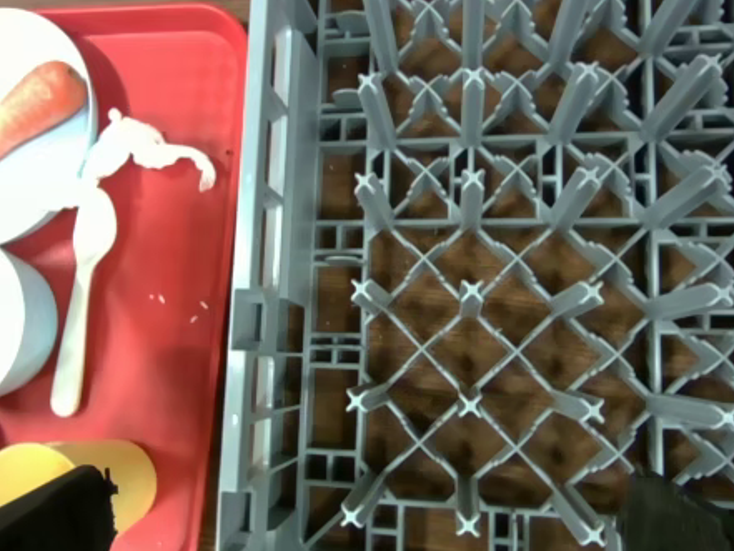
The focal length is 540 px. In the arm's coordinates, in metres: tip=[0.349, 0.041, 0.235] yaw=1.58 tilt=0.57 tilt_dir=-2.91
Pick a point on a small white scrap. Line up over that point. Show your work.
Small white scrap: pixel (145, 148)
Spot straight below the gripper: (421, 405)
Offset right in the picture ≈ -0.190 m
Offset up in the picture ≈ 0.173 m
Picture right, in the arm's axes = (cos(yaw), sin(yaw)) = (cos(1.58), sin(1.58)) = (-0.009, 1.000)
Picture up, in the arm's axes = (-sin(yaw), cos(yaw)) = (-1.000, -0.009)
Move = offset right · picture right + offset up · picture up = -0.190 · (-0.009, 1.000) + 0.173 · (-1.000, -0.009) = (-0.171, -0.192) m
New position = tip + move = (0.349, 0.041) + (-0.171, -0.192) = (0.178, -0.151) m
Length of the move = √((-0.171)² + (-0.192)²) = 0.257 m
Lined up before the move (within 0.02 m)? 0.257 ≥ 0.02, so no
